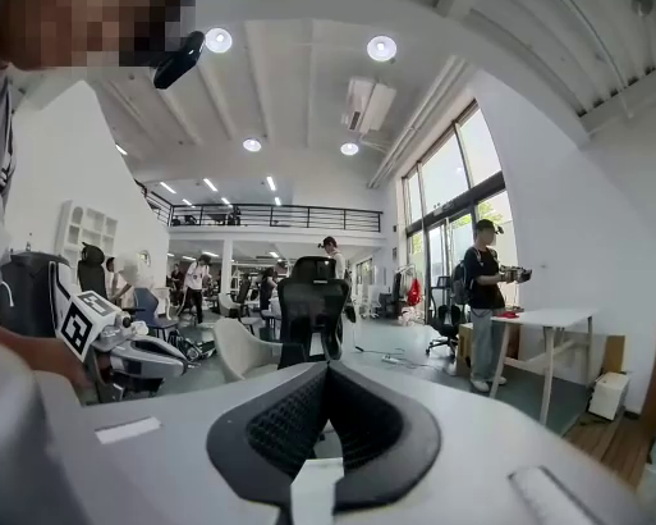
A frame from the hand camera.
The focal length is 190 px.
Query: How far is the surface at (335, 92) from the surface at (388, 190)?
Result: 3.43 meters
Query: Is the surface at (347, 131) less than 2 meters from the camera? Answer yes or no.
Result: No
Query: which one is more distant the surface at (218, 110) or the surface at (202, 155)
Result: The surface at (202, 155)
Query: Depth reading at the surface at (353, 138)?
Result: 5.85 meters
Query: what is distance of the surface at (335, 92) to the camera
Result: 4.20 meters
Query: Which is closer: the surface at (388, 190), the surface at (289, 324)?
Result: The surface at (289, 324)
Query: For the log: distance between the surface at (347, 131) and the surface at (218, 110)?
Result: 4.10 meters
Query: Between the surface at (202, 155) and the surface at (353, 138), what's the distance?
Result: 5.51 meters
